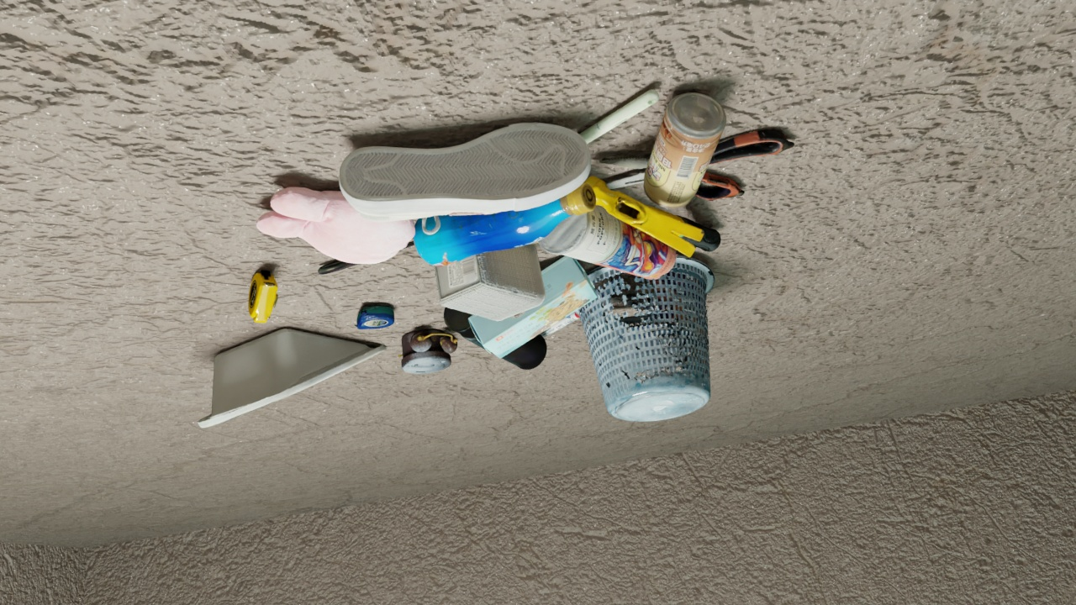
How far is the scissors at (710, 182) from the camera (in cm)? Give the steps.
Opposite edges: (610, 188), (783, 129)
Real size parallel to the image plane ≈ 20.5 cm
Apparent size = √((783 - 610)² + (188 - 129)²) = 183 px
Focal length ≈ 770 px
Distance = focal length × real size / apparent size = 770 × 20.5 / 183 = 86.3 cm
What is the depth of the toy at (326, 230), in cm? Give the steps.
Opposite edges: (271, 198), (406, 246)
Real size parallel to the image plane ≈ 15.5 cm
Apparent size = √((406 - 271)² + (246 - 198)²) = 143 px
Distance = focal length × real size / apparent size = 770 × 15.5 / 143 = 83.5 cm
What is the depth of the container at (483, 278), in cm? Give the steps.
Opposite edges: (439, 297), (542, 278)
Real size parallel to the image plane ≈ 13.0 cm
Apparent size = √((542 - 439)² + (297 - 278)²) = 105 px
Distance = focal length × real size / apparent size = 770 × 13.0 / 105 = 95.3 cm
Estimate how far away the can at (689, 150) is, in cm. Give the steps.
Opposite edges: (702, 93), (664, 208)
Real size parallel to the image plane ≈ 12.1 cm
Apparent size = √((702 - 664)² + (208 - 93)²) = 121 px
Distance = focal length × real size / apparent size = 770 × 12.1 / 121 = 77.0 cm
